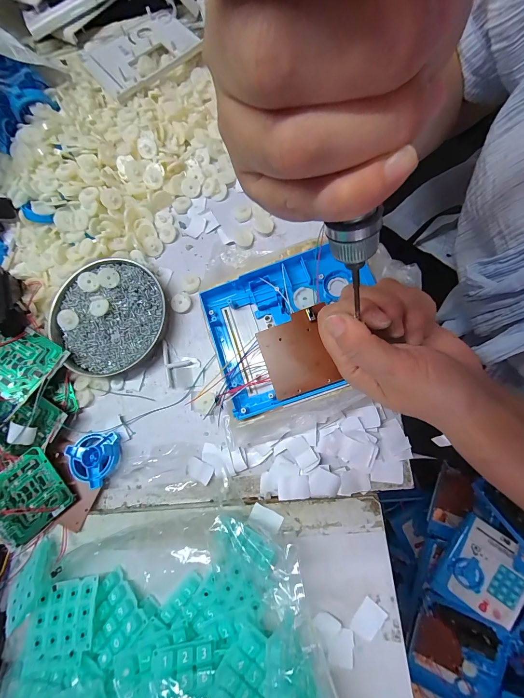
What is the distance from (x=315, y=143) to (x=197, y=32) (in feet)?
1.740

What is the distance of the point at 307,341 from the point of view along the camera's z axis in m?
0.281

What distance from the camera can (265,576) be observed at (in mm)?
267

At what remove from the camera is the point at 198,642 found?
0.251 m

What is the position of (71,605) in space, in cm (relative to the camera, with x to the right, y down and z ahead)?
(-16.9, 22.8, 26.5)

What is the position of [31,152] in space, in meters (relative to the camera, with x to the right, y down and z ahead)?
(-0.281, -0.240, 0.364)

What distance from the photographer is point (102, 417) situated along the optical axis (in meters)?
0.337

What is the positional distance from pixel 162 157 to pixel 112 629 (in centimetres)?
49.3

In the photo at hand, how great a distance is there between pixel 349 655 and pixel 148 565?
0.635ft

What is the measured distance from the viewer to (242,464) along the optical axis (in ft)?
0.990

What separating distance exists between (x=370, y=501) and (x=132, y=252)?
1.231ft

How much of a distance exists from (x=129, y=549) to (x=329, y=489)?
206 millimetres

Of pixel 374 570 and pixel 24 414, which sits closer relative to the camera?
pixel 374 570

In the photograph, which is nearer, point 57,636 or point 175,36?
point 57,636

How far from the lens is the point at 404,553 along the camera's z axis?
64.0 cm

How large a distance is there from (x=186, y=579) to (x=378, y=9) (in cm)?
36.6

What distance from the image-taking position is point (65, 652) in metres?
0.254

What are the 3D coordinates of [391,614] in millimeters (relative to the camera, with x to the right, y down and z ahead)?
(109, 225, 253)

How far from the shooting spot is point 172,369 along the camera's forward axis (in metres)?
0.336

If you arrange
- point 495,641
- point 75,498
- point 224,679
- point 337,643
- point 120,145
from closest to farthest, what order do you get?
1. point 224,679
2. point 337,643
3. point 75,498
4. point 120,145
5. point 495,641

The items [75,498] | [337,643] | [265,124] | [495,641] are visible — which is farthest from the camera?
[495,641]

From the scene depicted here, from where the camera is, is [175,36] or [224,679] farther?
[175,36]

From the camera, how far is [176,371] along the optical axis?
0.335 meters
